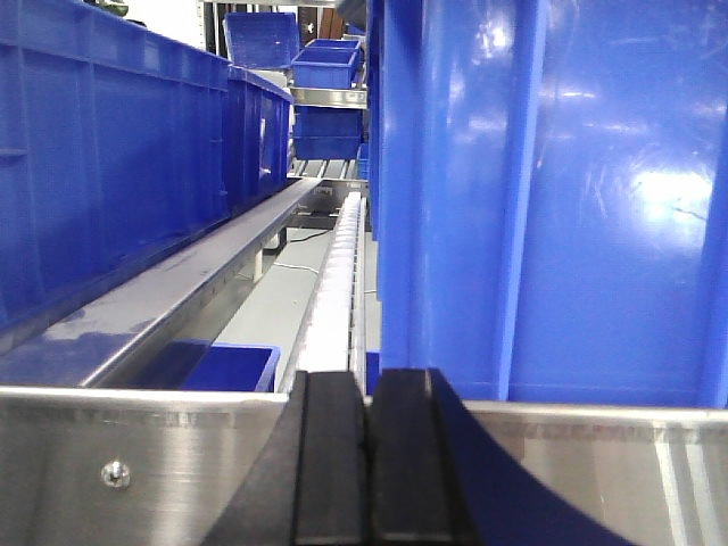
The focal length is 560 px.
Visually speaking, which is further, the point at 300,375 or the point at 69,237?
the point at 69,237

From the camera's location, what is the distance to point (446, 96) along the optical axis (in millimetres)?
181

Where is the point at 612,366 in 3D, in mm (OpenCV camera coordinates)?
(89, 40, 202)

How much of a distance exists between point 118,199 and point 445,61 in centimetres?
26.3

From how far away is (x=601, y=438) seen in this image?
196mm

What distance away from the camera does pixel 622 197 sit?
0.18m

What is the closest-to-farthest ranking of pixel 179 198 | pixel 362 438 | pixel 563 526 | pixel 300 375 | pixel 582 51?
1. pixel 563 526
2. pixel 362 438
3. pixel 300 375
4. pixel 582 51
5. pixel 179 198

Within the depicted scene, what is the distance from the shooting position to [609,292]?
19.3 cm

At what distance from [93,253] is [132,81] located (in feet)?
0.38

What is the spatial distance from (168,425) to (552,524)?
0.533 ft

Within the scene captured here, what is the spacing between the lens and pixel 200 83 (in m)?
0.49

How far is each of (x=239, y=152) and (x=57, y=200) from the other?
0.37 m

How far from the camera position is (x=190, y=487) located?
0.20 m

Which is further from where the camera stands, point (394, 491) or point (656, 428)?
point (656, 428)

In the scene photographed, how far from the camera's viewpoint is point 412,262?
0.21 metres

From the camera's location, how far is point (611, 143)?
181mm

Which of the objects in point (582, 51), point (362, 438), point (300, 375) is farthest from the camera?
point (582, 51)

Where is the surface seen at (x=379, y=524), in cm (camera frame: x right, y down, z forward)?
(0.2, 3.4, 7.1)

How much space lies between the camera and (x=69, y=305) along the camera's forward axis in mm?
297

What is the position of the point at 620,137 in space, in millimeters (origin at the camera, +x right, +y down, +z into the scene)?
(81, -37, 180)

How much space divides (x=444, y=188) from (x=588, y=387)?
90mm

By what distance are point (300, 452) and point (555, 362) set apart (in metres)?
0.14

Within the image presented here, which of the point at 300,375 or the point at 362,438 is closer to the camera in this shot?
the point at 362,438
